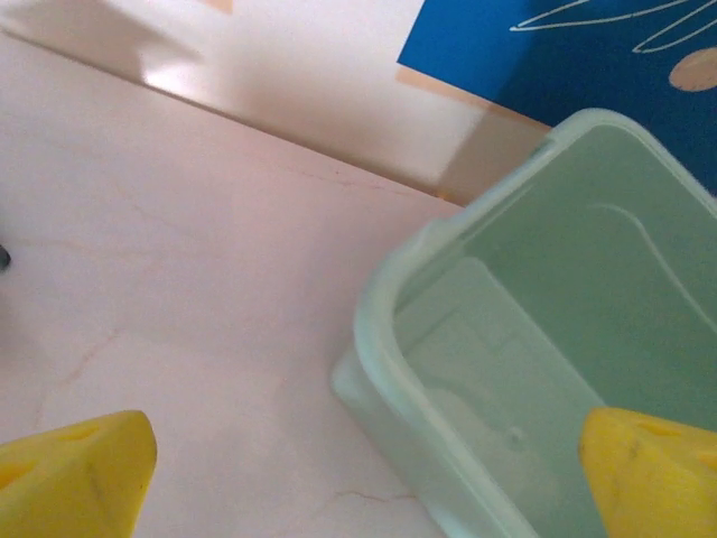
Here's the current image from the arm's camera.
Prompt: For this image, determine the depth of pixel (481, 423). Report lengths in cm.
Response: 38.7 centimetres.

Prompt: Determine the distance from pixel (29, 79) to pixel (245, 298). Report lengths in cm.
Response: The distance is about 27.6 centimetres.

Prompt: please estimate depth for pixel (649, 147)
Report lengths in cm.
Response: It's 27.9 centimetres away.

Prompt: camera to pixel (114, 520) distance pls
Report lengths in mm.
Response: About 82 millimetres from the camera.

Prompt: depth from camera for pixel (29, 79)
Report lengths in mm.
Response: Close to 386 millimetres.

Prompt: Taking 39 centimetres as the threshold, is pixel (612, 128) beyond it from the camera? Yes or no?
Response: No

